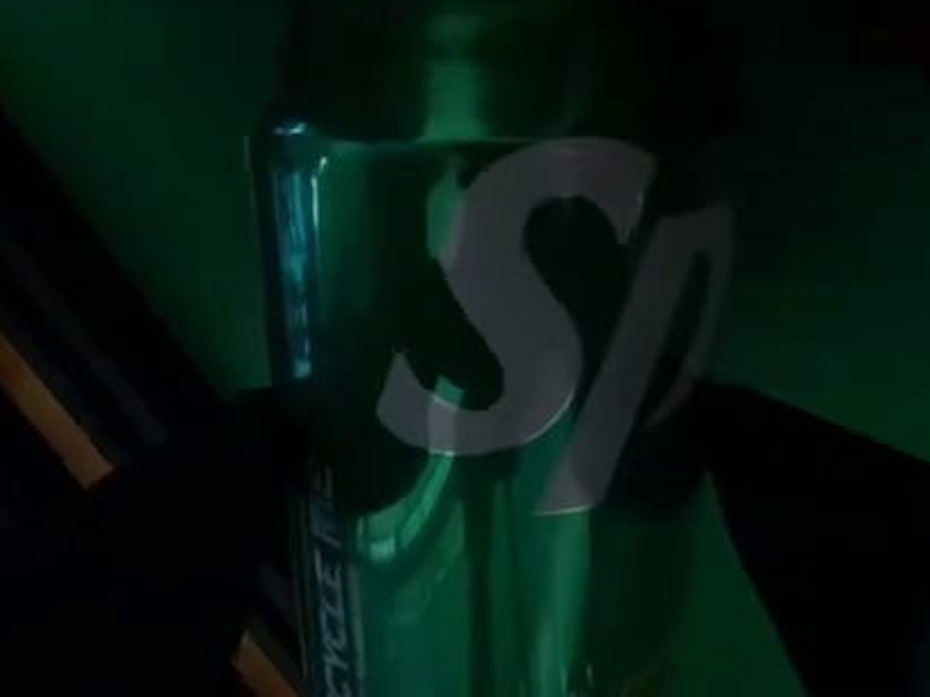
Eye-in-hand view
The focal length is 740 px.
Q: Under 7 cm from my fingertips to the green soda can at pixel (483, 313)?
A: Yes.
